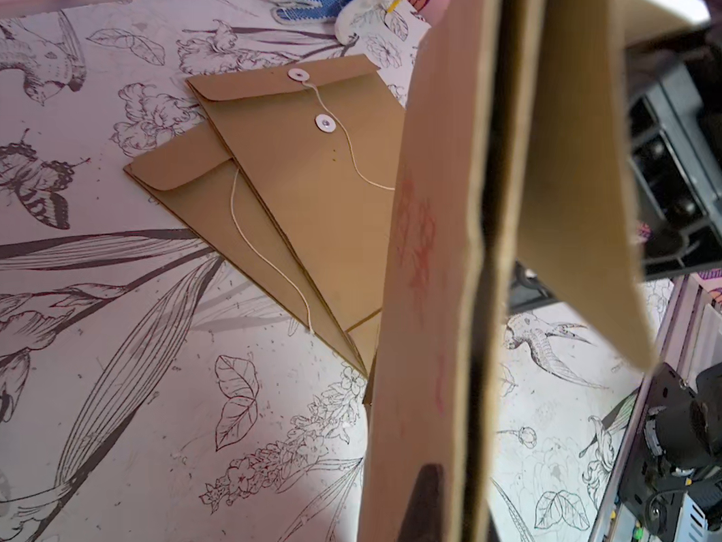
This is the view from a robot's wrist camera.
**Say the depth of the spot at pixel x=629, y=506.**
0.448 m.

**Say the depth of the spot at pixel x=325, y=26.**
0.630 m.

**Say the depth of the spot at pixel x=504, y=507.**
0.416 m.

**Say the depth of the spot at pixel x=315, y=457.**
0.388 m.

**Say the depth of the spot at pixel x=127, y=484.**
0.347 m.

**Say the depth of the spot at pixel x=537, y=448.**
0.450 m.

